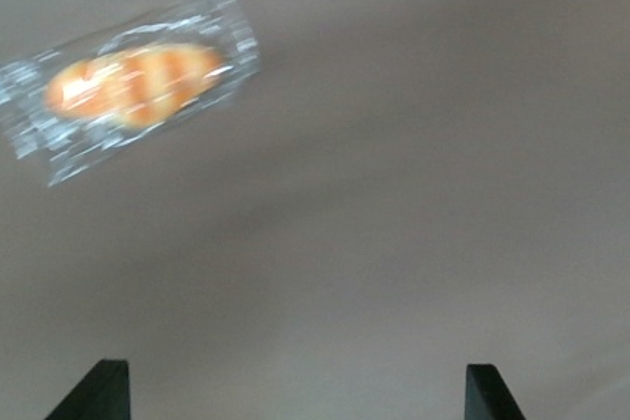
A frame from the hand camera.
Is the separation between the plastic-wrapped bread roll at <126, 84> and the tool tip below 20 centimetres? No
